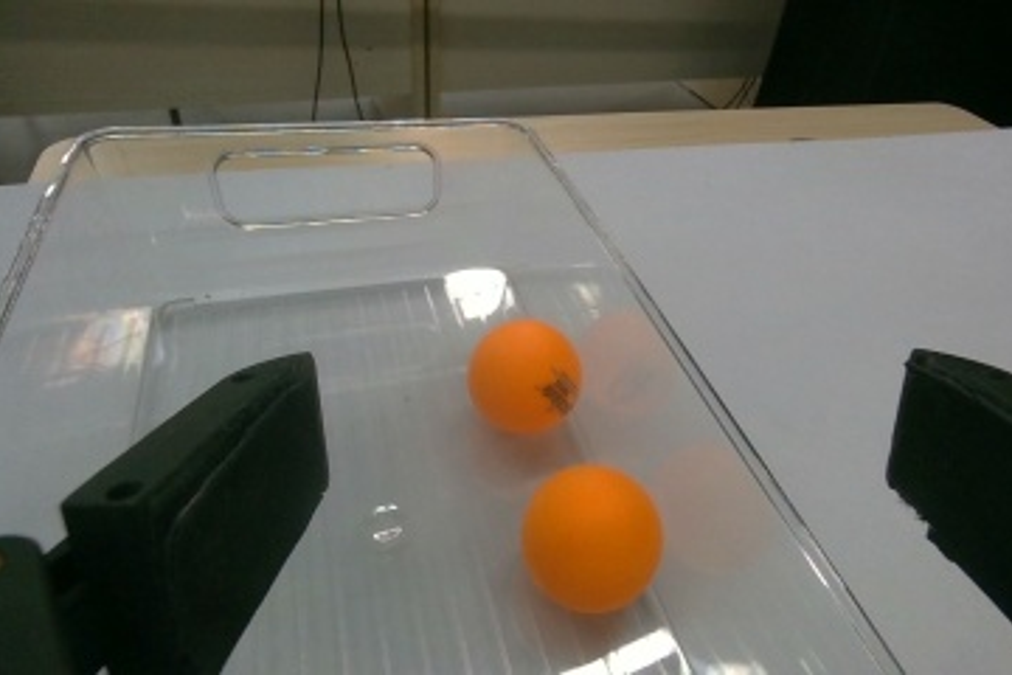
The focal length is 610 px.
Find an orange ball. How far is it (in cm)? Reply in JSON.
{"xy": [591, 521], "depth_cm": 16.4}
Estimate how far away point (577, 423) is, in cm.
23.9
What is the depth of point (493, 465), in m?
0.221
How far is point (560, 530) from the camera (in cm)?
16.5
